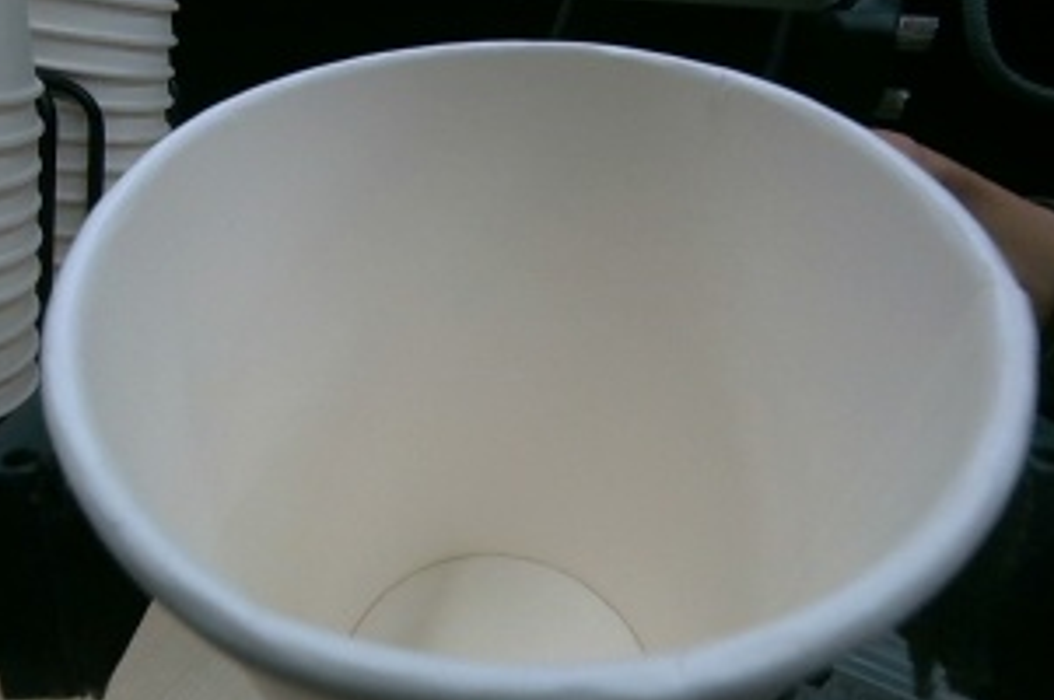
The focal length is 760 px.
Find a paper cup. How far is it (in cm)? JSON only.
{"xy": [544, 386], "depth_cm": 12.3}
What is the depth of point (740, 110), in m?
0.091
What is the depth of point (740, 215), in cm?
9.5
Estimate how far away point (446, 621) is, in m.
0.144
